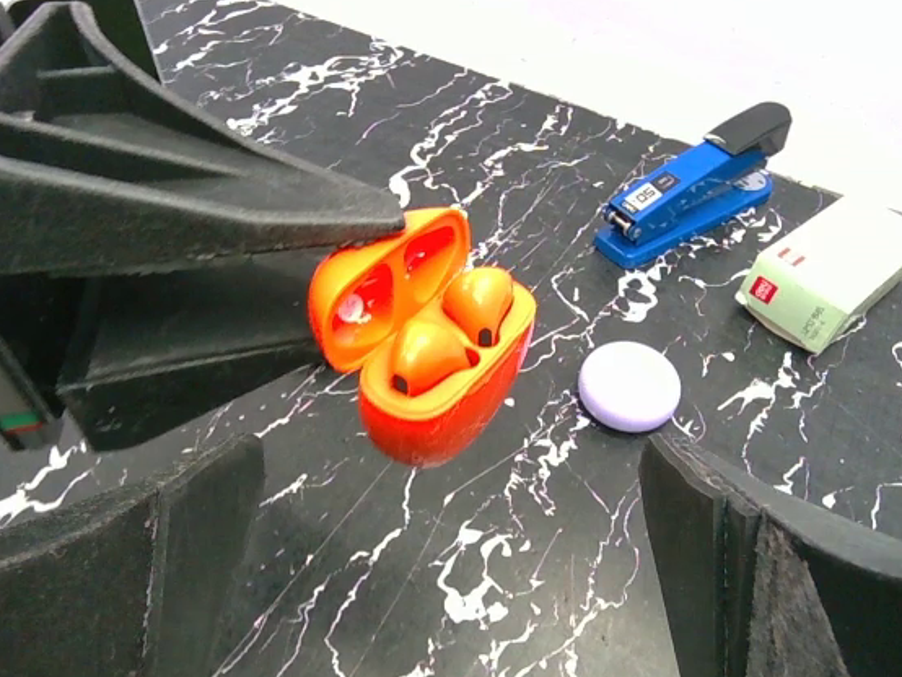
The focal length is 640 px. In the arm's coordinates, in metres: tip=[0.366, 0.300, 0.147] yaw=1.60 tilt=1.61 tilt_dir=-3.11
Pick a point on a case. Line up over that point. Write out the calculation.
Case: pixel (375, 288)
Spot straight below the gripper: (451, 444)
Offset right in the picture ≈ -0.017 m
Offset up in the picture ≈ 0.014 m
Picture right, in the arm's axes = (cos(yaw), sin(yaw)) = (cos(1.60), sin(1.60)) = (-0.029, 1.000)
Picture up, in the arm's axes = (-sin(yaw), cos(yaw)) = (-1.000, -0.029)
Move = offset right * picture right + offset up * picture up = -0.017 * (-0.029, 1.000) + 0.014 * (-1.000, -0.029) = (-0.014, -0.017) m
Goal = tip + move = (0.366, 0.300) + (-0.014, -0.017) = (0.352, 0.283) m
Distance to move = sqrt((-0.014)^2 + (-0.017)^2) = 0.022 m
Lined up to begin with (within 0.02 m)? 0.022 >= 0.02, so no
